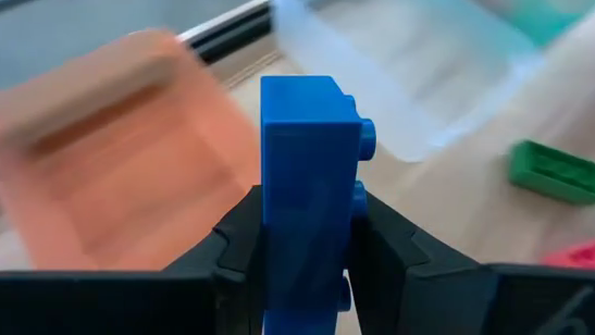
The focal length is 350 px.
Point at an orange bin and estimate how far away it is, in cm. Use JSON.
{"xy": [115, 144], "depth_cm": 25.8}
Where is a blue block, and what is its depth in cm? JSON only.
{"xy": [319, 138], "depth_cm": 7.1}
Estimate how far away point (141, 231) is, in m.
0.232
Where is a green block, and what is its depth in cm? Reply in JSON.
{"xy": [562, 176], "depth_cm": 26.8}
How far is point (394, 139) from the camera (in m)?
0.268
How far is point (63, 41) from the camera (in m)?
1.324
